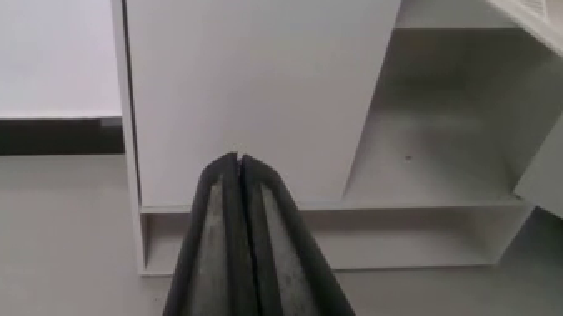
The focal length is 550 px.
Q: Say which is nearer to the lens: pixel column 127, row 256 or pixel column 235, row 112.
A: Pixel column 235, row 112 is closest.
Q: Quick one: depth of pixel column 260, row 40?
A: Close to 18.5 inches.
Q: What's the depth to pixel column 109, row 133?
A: About 31.1 inches from the camera.
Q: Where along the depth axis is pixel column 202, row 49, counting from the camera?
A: Maybe 18.2 inches.
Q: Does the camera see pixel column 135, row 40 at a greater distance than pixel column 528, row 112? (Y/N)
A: N.
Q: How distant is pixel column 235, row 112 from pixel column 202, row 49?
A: ~2.9 inches
